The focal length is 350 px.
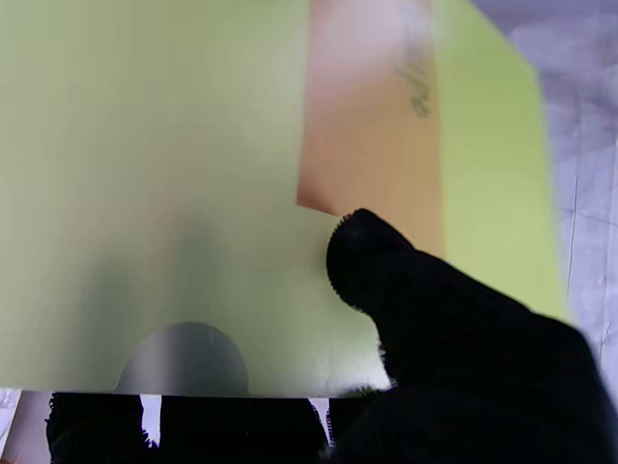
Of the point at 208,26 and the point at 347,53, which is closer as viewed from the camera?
the point at 208,26

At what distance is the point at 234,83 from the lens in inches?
4.49

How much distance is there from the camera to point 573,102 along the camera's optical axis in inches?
30.05

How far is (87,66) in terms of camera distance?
0.09 m

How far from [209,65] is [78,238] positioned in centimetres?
6.6

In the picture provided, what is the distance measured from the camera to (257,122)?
11.6cm

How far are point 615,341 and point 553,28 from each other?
66.5 cm

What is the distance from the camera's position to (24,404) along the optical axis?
44.5 cm

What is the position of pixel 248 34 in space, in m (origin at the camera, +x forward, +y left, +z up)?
(0.121, 0.021, 0.068)

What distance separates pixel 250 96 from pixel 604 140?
897 mm

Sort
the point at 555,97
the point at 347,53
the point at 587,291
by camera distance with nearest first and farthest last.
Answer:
the point at 347,53
the point at 587,291
the point at 555,97

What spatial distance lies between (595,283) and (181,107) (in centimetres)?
81.0

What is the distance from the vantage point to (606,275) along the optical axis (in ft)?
2.24

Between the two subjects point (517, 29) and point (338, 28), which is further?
point (517, 29)

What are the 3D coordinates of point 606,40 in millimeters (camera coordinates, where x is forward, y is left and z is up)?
(825, -660, 425)

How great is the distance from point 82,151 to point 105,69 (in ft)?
0.08

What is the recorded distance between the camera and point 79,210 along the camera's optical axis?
0.280 ft

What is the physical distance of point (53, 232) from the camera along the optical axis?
8.2cm

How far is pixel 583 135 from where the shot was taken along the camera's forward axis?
2.444 feet

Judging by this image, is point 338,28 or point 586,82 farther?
point 586,82

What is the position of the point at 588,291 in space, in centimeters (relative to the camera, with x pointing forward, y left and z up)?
(66.7, -50.2, -10.8)

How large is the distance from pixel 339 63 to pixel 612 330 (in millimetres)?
777

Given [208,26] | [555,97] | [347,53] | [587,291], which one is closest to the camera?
[208,26]
